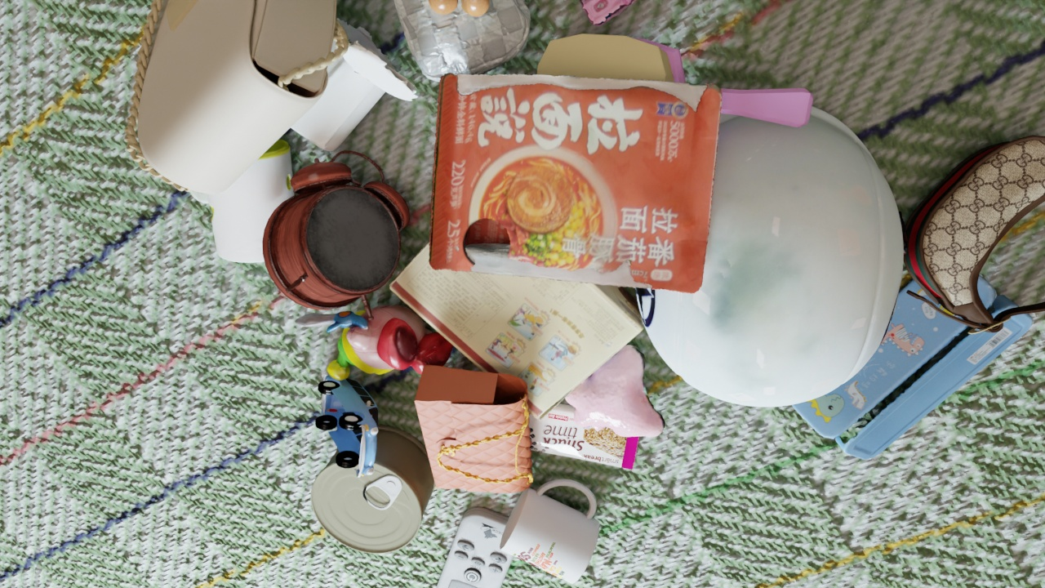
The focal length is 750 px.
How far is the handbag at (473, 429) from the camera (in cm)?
78.1
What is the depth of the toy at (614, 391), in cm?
77.6
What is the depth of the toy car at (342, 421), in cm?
79.7
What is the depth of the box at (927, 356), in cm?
71.3
